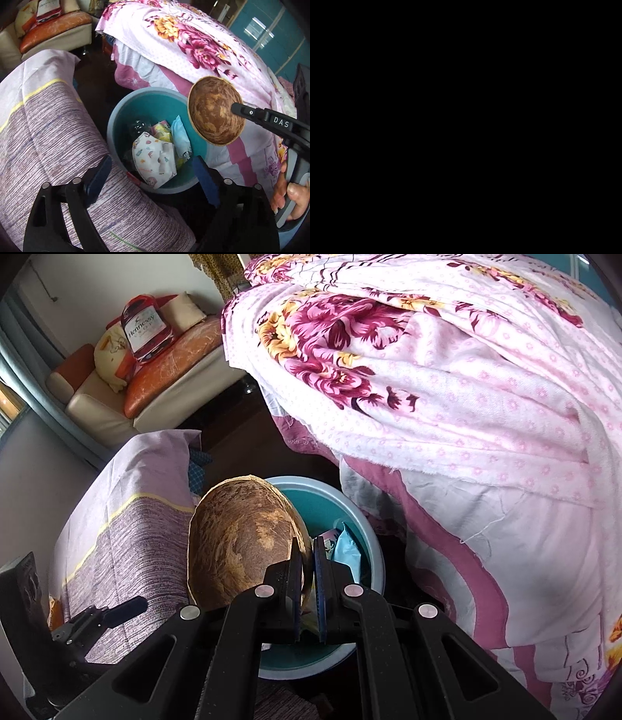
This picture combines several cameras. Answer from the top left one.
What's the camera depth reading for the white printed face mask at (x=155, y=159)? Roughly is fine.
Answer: Roughly 229 mm from the viewpoint.
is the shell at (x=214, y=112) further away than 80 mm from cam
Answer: Yep.
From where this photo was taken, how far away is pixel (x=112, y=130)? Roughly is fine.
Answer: Depth: 206 mm.
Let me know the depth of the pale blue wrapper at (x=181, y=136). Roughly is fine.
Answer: 322 mm, roughly.
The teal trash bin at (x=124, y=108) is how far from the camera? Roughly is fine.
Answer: I'd say 242 mm.
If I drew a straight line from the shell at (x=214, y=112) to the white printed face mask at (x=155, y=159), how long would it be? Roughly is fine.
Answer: Estimated: 141 mm.
